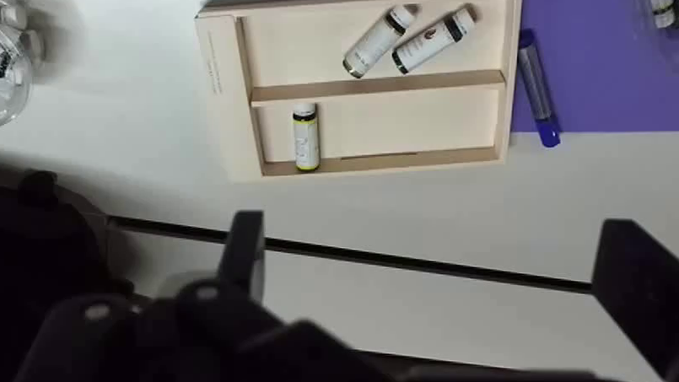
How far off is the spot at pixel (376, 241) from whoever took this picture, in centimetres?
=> About 73.9 centimetres.
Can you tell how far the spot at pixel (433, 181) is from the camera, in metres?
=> About 0.687 metres.
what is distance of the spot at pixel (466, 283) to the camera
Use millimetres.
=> About 784 millimetres.
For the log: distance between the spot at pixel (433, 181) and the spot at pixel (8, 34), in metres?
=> About 0.441 metres.
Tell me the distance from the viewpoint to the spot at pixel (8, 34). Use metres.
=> About 0.514 metres.
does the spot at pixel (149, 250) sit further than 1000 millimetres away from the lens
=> No.
